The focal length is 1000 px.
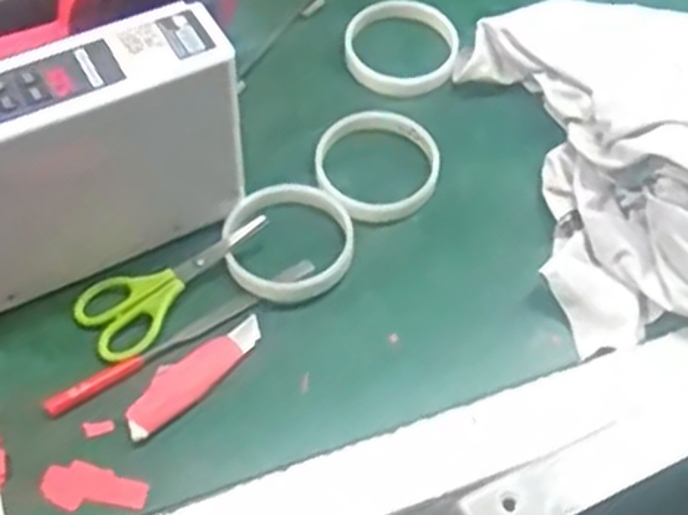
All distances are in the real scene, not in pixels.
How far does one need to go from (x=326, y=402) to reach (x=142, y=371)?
111 mm

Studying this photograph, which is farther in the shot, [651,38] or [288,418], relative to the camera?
[651,38]

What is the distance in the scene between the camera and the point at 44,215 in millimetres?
576

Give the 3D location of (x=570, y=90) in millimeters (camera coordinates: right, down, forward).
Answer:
(157, -116, 687)

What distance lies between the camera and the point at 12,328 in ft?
1.992

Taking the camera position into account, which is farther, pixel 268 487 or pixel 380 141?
pixel 380 141

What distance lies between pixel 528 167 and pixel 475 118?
0.188ft

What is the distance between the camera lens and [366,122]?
700 millimetres

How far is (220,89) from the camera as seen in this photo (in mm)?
564

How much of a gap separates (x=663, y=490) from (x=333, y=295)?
384mm

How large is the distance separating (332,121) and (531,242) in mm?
163

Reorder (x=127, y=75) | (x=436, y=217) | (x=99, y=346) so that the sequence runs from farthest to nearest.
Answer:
1. (x=436, y=217)
2. (x=99, y=346)
3. (x=127, y=75)

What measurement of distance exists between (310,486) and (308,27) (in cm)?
36.2

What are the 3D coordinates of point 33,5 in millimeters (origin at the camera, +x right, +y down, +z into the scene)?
(-181, -147, 576)

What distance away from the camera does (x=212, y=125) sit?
0.585 m

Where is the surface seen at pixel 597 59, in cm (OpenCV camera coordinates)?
(17.7, -13.8, 69.4)

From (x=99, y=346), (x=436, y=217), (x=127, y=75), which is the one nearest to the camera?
(x=127, y=75)

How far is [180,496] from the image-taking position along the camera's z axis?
555 mm

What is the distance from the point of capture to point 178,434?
1.887 ft

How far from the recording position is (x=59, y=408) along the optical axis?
1.888 ft

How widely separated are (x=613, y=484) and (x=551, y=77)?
1.597 ft

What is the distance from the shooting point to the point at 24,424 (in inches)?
22.55

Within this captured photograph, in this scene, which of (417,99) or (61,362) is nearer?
(61,362)
